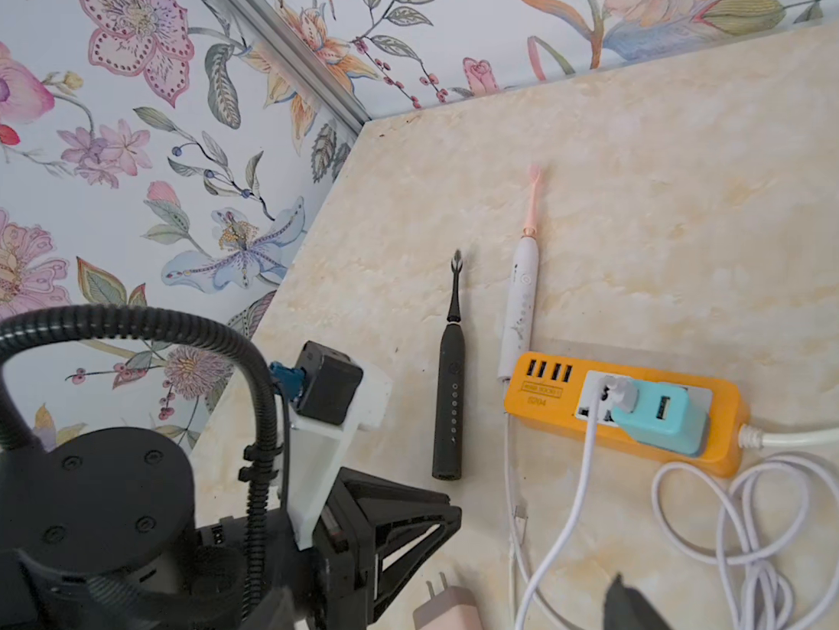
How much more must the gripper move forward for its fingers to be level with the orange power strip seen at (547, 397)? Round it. Approx. 25 cm
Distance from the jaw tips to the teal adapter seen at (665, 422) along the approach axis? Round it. Approx. 16 cm
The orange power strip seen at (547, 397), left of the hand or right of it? Right
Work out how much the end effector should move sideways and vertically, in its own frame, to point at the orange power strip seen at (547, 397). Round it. Right 7 cm; down 12 cm
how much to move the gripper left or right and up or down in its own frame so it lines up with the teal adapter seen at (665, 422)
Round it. Right 11 cm; down 7 cm
